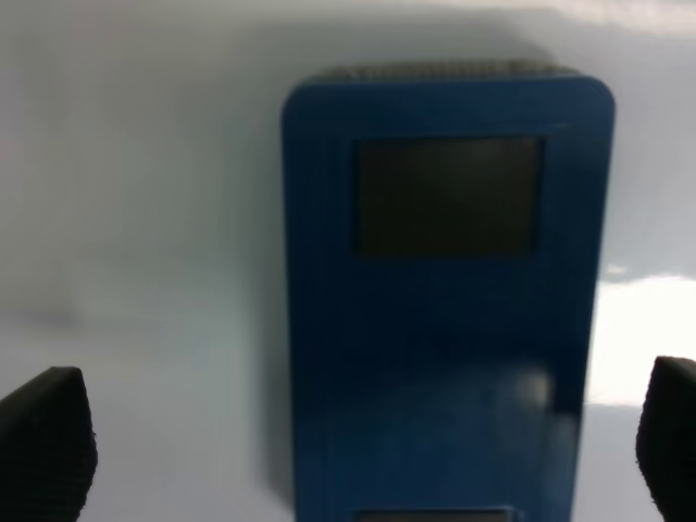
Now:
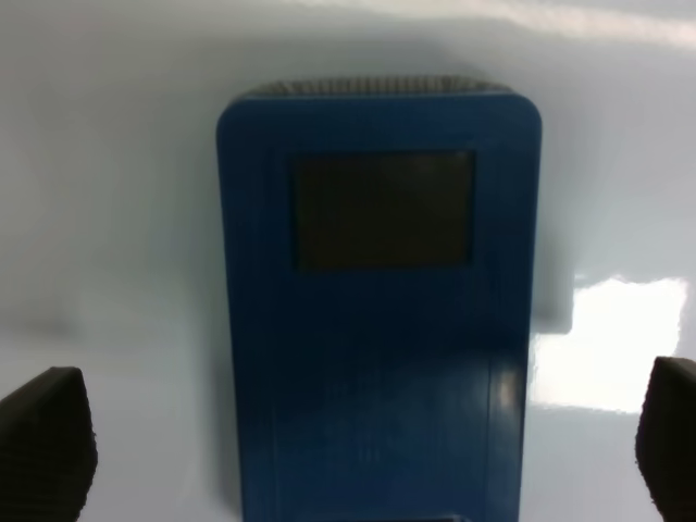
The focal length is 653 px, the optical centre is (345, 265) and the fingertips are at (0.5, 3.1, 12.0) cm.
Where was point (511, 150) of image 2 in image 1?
[583, 136]
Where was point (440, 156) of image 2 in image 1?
[507, 142]
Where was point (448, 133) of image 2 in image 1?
[521, 116]
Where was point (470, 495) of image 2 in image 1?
[524, 490]
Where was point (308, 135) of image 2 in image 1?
[376, 120]
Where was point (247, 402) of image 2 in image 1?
[305, 390]
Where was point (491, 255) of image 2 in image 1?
[560, 242]
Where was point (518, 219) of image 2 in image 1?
[590, 205]
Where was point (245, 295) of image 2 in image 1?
[306, 282]
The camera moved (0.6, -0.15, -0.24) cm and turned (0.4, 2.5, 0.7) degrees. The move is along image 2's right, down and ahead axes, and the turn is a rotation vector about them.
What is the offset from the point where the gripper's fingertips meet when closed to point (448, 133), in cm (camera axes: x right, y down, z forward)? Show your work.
In image 1: (521, 116)
Lens distortion: small
Without the rotation = (521, 116) rotated by (-0.4, -2.5, -0.7) degrees = (489, 120)
Disparity in x = 489 - 448 = 41 px
Pixels from centre = 489 - 345 = 144 px
Depth = (focal length * move right - pixels from centre * move ahead) / disparity = (653 * 0.6 - 144 * (-0.24)) / 41 = (391.8 - (-34.56)) / 41 = 426.36 / 41 = 10.4 cm
Right of the camera = (x - centre x) * depth / focal length = (448 - 345) * 10.4 / 653 = 1.6 cm
Down from the camera = (y - centre y) * depth / focal length = (133 - 265) * 10.4 / 653 = -2.1 cm
From the fingertips = (right, down, depth) - fingertips = (1.6, -2.1, 10.4) - (0.5, 3.1, 12.0) = (1.1, -5.2, -1.6) cm
Between the fingers? no
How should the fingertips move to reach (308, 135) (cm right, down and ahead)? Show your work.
In image 1: (376, 120)
Lens distortion: small
Without the rotation = (376, 120) rotated by (-0.4, -2.5, -0.7) degrees = (346, 125)
Disparity in x = 346 - 308 = 38 px
Pixels from centre = 346 - 345 = 1 px
Depth = (focal length * move right - pixels from centre * move ahead) / disparity = (653 * 0.6 - 1 * (-0.24)) / 38 = (391.8 - (-0.24)) / 38 = 392.04 / 38 = 10.3 cm
Right of the camera = (x - centre x) * depth / focal length = (308 - 345) * 10.3 / 653 = -0.6 cm
Down from the camera = (y - centre y) * depth / focal length = (135 - 265) * 10.3 / 653 = -2.1 cm
From the fingertips = (right, down, depth) - fingertips = (-0.6, -2.1, 10.3) - (0.5, 3.1, 12.0) = (-1.1, -5.2, -1.7) cm
Between the fingers? no
